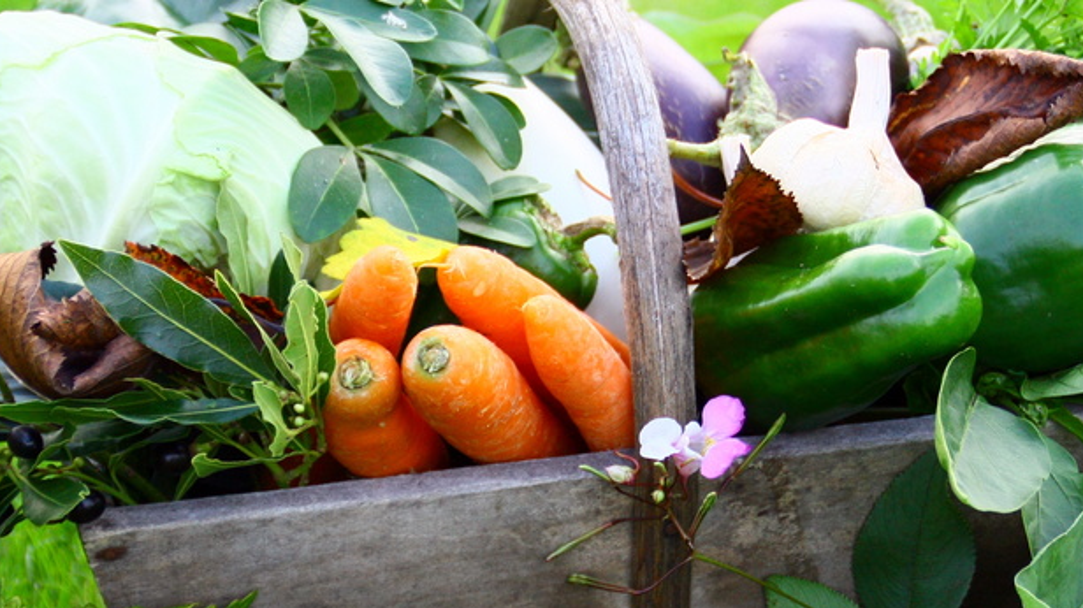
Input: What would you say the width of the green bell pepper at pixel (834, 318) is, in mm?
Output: 66 mm.
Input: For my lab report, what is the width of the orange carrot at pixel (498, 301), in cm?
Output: 2.9 cm.
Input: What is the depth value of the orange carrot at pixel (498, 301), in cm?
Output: 58.3 cm.
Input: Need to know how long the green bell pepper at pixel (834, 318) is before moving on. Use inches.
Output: 4.2 in.
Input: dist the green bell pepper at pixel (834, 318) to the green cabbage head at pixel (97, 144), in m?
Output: 0.291 m.
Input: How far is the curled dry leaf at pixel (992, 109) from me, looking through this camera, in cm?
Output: 60.3 cm.
